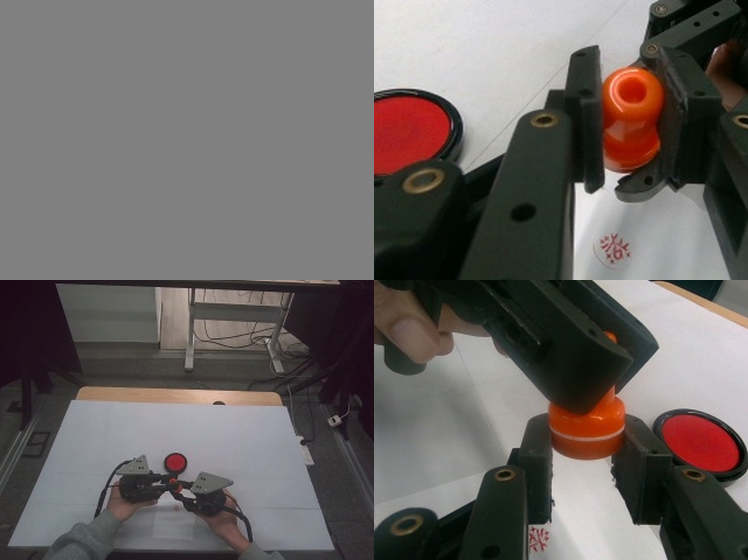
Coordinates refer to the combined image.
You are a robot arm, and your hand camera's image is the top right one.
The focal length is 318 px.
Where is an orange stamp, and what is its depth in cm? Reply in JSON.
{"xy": [630, 121], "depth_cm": 9.9}
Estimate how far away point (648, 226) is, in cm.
18.5
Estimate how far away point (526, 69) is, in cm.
25.5
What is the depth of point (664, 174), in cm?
10.8
